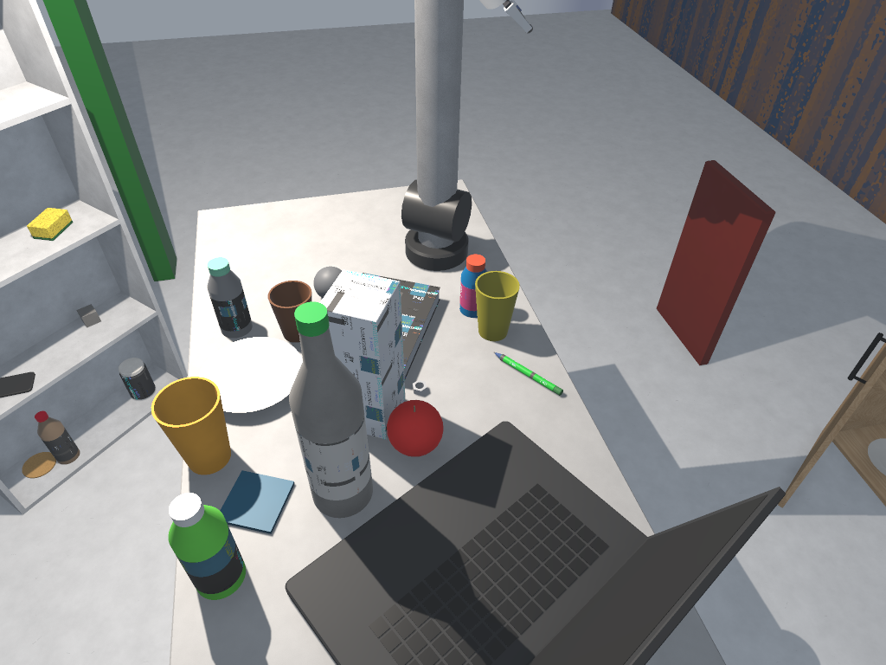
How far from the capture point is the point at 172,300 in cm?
236.4

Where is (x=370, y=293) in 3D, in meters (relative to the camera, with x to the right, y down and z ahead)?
(-0.085, -0.045, 0.720)

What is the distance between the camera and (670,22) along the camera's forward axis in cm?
423.6

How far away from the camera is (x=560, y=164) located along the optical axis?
3184 mm

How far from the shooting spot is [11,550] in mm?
1624

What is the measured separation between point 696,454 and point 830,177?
6.688 feet

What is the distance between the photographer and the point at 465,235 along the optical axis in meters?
1.126

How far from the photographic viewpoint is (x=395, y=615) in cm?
65.3

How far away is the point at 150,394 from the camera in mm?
1990

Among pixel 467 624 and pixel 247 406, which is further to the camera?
pixel 247 406

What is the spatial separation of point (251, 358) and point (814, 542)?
62.44 inches

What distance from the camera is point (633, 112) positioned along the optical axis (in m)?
3.648

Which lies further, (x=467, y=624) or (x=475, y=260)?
(x=475, y=260)

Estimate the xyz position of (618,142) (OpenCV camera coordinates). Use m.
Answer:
(0.960, -1.041, 3.370)

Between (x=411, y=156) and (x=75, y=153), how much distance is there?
1.922 m

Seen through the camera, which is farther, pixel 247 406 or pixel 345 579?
pixel 247 406

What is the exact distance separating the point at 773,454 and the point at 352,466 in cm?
164.6
